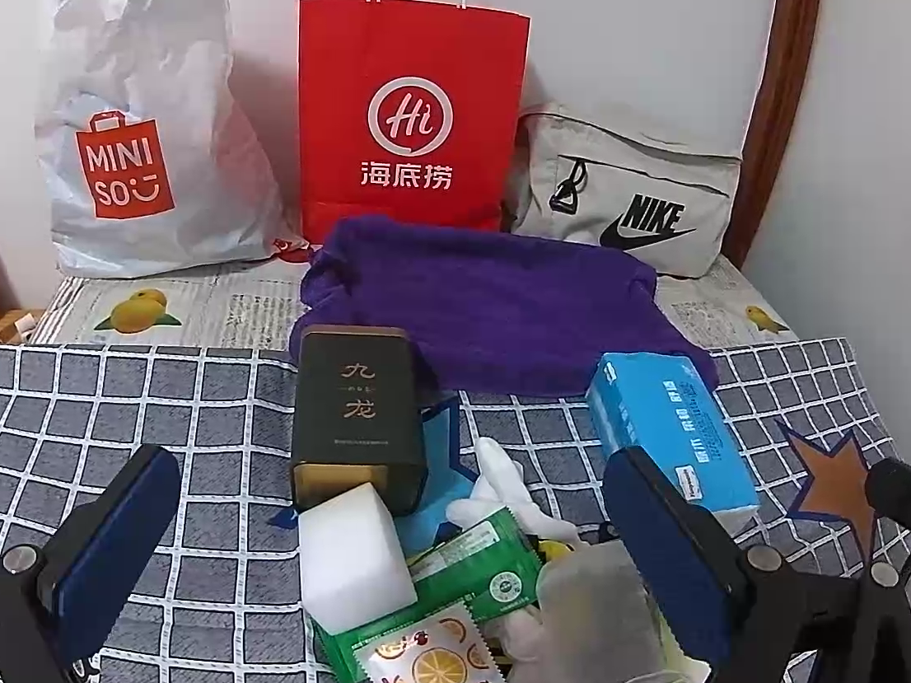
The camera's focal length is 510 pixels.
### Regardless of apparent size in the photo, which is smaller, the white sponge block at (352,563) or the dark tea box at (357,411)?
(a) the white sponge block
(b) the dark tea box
a

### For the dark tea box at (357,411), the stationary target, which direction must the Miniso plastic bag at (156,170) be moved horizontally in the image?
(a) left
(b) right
b

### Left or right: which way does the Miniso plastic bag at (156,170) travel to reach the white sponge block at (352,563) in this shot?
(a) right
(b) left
a

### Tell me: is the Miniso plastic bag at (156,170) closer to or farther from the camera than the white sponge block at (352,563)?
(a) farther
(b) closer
a

